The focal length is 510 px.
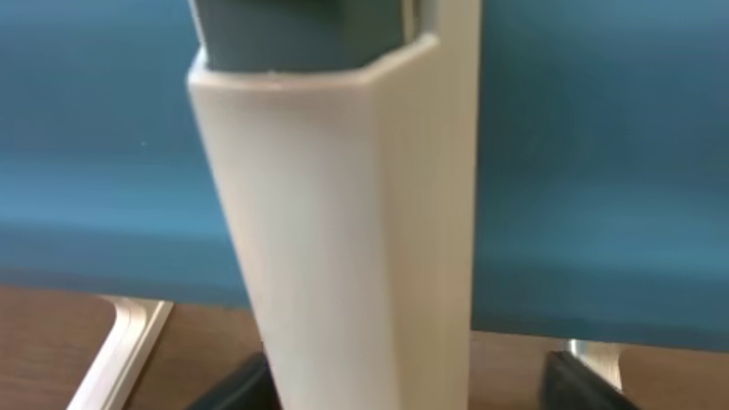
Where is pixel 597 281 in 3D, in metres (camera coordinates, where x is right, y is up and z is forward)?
(0.039, -0.013, 0.081)

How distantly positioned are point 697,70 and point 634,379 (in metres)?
0.281

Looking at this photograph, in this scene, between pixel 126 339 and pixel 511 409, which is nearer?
pixel 511 409

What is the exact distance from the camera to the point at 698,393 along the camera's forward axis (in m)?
0.275

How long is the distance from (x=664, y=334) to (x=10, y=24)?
0.384 ft

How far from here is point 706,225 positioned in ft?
0.234

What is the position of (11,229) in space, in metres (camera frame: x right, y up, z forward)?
(-0.071, -0.005, 0.110)

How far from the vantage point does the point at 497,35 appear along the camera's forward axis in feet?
0.220

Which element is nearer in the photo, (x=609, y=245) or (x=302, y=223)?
(x=302, y=223)

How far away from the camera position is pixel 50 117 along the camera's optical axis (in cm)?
9.2

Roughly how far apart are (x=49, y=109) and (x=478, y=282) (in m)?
0.080

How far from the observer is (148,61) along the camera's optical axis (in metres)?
0.081

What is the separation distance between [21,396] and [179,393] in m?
0.105

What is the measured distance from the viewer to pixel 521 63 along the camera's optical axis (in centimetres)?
6.8

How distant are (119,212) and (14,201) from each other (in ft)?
0.073

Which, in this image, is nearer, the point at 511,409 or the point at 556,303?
the point at 556,303

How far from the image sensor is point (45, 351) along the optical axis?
0.365 m

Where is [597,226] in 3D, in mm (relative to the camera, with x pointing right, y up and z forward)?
(37, -3, 77)

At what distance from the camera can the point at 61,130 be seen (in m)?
0.093

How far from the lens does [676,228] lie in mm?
73

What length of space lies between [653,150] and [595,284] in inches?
0.97

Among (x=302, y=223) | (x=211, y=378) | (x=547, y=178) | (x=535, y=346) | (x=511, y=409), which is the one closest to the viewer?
(x=302, y=223)

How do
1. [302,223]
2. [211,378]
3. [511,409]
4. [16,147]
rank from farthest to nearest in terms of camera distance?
1. [211,378]
2. [511,409]
3. [16,147]
4. [302,223]
